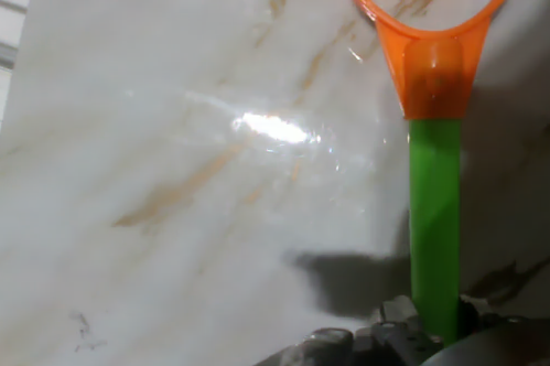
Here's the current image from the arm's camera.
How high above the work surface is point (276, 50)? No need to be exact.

roughly 0 centimetres

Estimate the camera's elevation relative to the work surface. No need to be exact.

roughly 24 centimetres

